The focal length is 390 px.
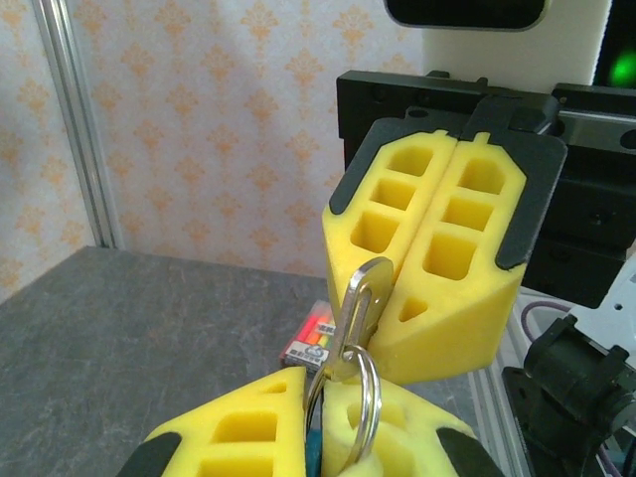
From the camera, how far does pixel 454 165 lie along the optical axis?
0.329 ft

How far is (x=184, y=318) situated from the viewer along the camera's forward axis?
593mm

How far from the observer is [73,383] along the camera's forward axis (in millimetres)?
478

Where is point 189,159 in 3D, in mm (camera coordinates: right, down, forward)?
(-228, -147, 717)

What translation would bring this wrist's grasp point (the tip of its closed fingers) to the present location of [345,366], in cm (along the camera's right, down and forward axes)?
(0.5, -1.0, -1.9)

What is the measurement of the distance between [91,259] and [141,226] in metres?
0.12

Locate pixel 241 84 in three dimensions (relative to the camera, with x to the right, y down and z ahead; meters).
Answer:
(-0.117, -0.253, 0.638)

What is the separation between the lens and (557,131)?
0.373 ft

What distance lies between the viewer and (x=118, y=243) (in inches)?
32.39

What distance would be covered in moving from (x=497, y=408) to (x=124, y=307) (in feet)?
1.79

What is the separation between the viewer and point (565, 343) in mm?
370

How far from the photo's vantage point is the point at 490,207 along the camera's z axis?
9.1cm

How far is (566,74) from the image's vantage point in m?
0.12

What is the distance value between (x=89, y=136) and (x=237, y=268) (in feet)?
1.19

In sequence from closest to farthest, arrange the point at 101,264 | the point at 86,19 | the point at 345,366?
the point at 345,366
the point at 86,19
the point at 101,264

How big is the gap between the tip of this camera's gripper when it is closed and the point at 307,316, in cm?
49.5

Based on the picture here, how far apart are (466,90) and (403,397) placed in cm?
9.1

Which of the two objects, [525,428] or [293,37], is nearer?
[525,428]

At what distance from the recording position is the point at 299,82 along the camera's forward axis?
0.62 metres

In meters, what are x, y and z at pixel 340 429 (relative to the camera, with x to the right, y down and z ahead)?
(0.004, 0.031, 0.063)

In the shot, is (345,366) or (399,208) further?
(399,208)

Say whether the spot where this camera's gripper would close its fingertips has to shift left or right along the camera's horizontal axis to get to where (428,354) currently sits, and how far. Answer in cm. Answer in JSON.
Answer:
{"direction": "right", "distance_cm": 2.5}

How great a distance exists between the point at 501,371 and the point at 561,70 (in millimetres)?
499

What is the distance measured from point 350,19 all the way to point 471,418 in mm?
560

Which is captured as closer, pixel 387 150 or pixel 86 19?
pixel 387 150

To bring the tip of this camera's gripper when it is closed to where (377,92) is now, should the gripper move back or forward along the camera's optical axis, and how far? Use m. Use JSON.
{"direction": "forward", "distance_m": 0.038}

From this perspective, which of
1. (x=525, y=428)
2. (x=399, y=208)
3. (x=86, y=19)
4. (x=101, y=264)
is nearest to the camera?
(x=399, y=208)
